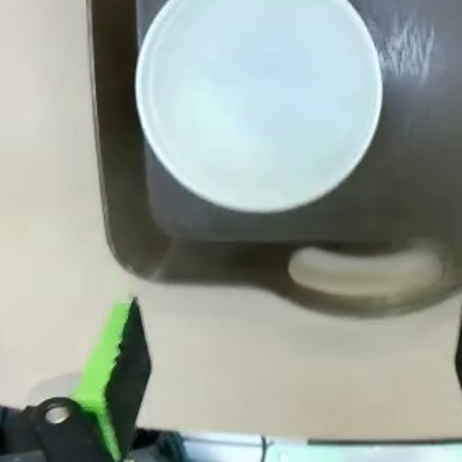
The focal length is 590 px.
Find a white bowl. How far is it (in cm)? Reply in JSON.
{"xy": [260, 88], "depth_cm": 30.8}
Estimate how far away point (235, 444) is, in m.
0.540
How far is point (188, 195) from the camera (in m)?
0.333
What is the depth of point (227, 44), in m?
0.296
